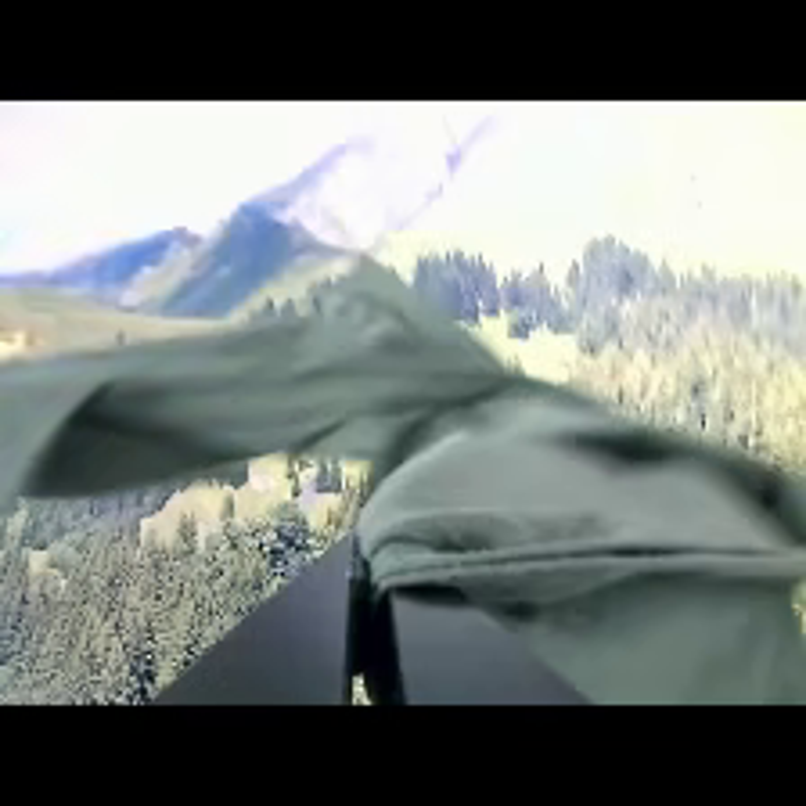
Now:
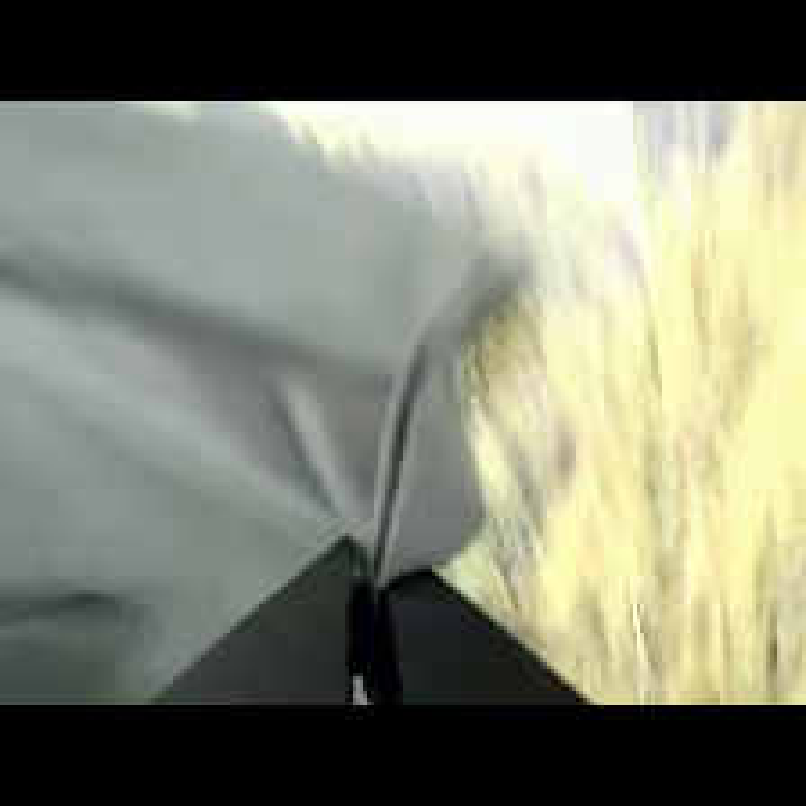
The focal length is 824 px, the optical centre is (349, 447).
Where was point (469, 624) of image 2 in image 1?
on the gripper
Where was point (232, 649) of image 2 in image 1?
on the gripper
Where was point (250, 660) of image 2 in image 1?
on the gripper
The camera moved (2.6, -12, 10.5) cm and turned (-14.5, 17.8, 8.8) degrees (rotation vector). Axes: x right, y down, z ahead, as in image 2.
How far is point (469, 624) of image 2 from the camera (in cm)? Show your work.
Same point in image 1: it moves with the camera, so can't triangulate
Estimated depth: about 15.1 cm
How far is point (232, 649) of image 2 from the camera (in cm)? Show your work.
Same point in image 1: it moves with the camera, so can't triangulate
Estimated depth: about 14.1 cm
